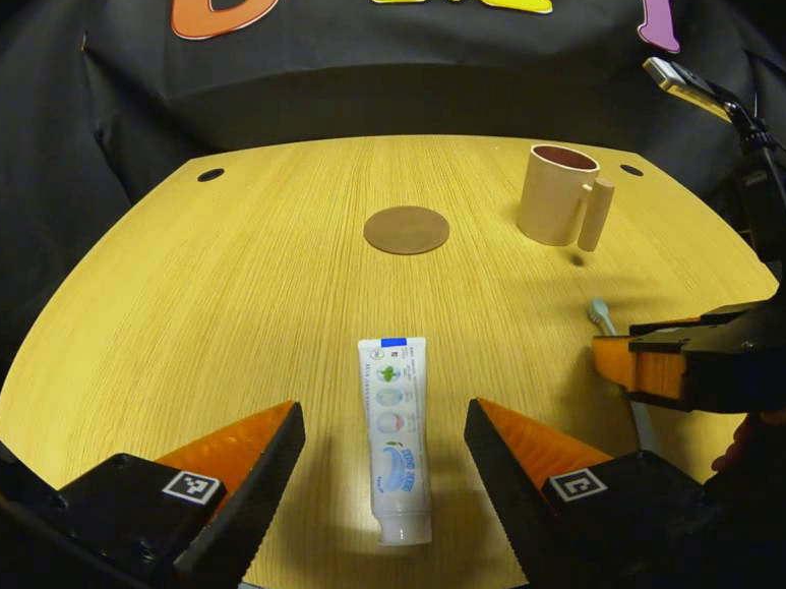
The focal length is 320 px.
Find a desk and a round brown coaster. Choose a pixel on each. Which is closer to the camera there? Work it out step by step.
Desk: pixel (229, 272), depth ≈ 29.3 cm
Round brown coaster: pixel (406, 230), depth ≈ 32.6 cm
Depths: 29.3 < 32.6
Closer: desk
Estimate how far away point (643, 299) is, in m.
0.240
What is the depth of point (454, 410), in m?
0.188
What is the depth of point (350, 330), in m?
0.239
